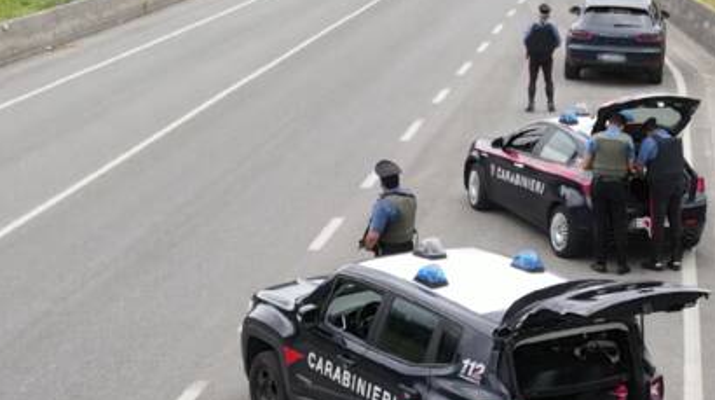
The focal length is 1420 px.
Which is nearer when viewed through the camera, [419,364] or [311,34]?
[419,364]

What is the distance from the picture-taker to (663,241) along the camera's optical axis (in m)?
15.0

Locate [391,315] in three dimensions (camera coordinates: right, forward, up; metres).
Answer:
(0.22, 9.29, -0.75)

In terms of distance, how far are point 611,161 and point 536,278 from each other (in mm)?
5452

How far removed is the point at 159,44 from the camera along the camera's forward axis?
30.9 m

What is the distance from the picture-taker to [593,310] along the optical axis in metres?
8.17

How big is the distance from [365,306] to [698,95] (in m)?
17.1

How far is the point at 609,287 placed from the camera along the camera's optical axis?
871cm

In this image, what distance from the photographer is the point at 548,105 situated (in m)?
23.5

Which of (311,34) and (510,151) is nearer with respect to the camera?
(510,151)

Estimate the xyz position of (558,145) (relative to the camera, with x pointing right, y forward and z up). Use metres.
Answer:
(2.27, 16.04, 0.61)

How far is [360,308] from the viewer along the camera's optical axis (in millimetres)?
9691

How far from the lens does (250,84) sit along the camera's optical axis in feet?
84.1

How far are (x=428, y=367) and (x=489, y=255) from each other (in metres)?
1.45

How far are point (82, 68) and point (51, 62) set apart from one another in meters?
1.42

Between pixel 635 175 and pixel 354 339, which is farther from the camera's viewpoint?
pixel 635 175

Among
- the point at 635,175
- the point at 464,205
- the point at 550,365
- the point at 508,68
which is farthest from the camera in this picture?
the point at 508,68

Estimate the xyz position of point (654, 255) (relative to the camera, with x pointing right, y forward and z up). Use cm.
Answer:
(308, 1479, -58)

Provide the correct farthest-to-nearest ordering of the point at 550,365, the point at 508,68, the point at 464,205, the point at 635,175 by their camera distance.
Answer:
the point at 508,68 > the point at 464,205 > the point at 635,175 > the point at 550,365

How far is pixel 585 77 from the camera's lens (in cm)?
2754

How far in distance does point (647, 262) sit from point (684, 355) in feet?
9.22

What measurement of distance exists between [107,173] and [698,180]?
7.80 metres

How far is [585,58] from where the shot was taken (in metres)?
26.3
